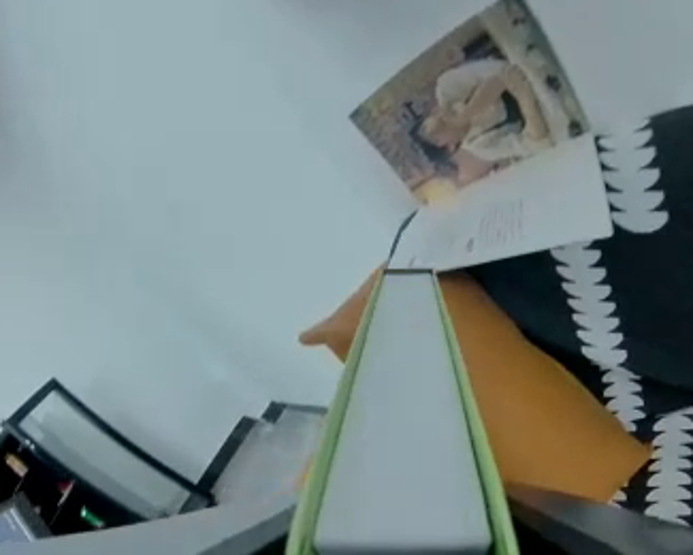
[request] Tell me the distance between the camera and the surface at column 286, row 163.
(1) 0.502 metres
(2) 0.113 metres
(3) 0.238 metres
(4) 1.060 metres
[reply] 1
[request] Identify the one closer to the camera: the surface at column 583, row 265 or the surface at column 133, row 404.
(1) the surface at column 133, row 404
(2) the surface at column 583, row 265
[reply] 2
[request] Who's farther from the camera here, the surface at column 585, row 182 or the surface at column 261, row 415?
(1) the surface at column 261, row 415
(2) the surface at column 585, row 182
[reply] 1
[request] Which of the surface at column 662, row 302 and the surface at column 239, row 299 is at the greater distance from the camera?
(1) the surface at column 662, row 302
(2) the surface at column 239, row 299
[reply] 2
